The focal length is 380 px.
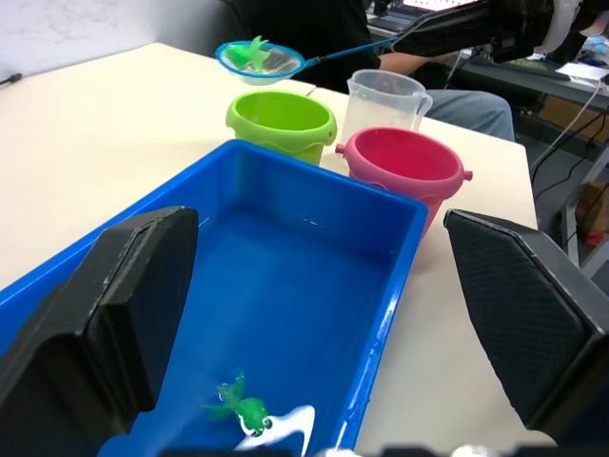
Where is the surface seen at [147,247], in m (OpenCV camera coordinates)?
(-0.029, 0.003, 0.069)

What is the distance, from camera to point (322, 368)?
0.26 metres

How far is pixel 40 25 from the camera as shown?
609 millimetres

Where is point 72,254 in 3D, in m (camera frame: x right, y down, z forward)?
(-0.145, 0.017, 0.233)

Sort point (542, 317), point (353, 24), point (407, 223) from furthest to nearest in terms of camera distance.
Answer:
point (353, 24) > point (407, 223) > point (542, 317)

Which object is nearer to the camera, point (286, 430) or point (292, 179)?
point (286, 430)

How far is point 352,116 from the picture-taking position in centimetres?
49.2

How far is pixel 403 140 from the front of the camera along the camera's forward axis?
40.3 cm

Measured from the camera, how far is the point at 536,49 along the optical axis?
27.5 centimetres

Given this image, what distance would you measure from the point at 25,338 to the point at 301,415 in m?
0.20

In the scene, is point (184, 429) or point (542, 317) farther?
point (184, 429)

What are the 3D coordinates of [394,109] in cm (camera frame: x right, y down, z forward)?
(10.9, -14.5, 45.6)

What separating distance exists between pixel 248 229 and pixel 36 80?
1.845 ft

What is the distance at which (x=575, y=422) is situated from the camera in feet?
0.20

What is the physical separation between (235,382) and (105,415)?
0.620 feet

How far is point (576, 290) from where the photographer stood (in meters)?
0.06

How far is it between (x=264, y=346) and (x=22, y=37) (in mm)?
654

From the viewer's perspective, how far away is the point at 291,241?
1.185 ft

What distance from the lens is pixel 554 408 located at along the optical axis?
0.06 metres

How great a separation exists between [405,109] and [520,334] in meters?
0.43

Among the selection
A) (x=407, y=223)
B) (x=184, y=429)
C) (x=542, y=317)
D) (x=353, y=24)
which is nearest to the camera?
(x=542, y=317)
